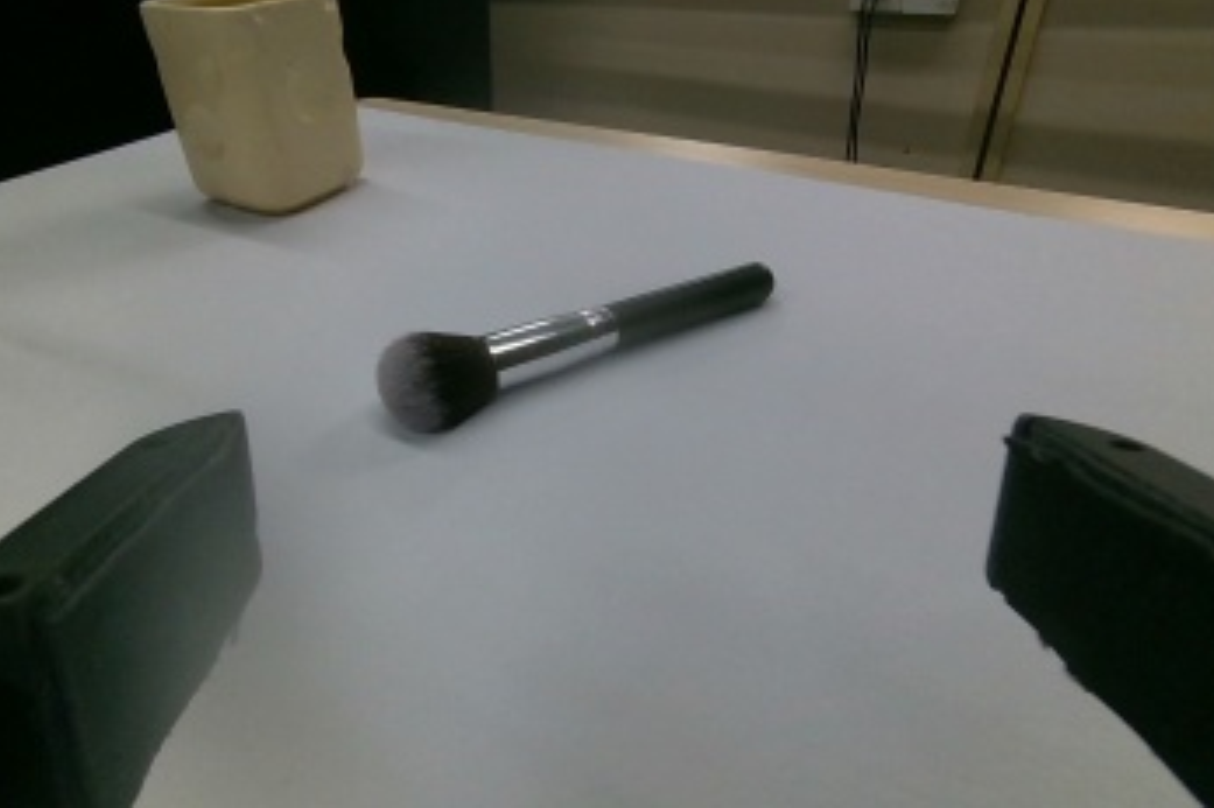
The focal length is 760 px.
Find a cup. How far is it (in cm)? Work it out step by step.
Position in the image: (246, 40)
Edges: (174, 113), (349, 80)
Size in the image = sqrt((349 - 174)^2 + (113 - 80)^2) = 178 px
Physical size: about 9.6 cm
Distance = focal length * physical size / size in the image = 760 * 9.6 / 178 = 41.0 cm
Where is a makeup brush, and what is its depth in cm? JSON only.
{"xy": [446, 372], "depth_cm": 25.2}
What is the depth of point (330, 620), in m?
0.194
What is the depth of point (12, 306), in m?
0.354
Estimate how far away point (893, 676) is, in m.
0.172
